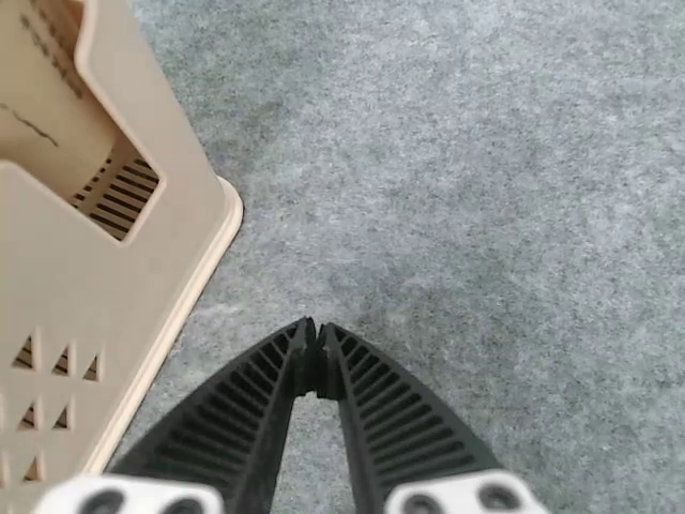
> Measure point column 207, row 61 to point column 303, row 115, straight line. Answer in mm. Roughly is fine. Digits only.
57
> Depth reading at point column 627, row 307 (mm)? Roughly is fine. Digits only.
179
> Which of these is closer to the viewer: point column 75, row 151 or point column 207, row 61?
point column 75, row 151
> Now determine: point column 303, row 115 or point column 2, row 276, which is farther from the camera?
point column 303, row 115
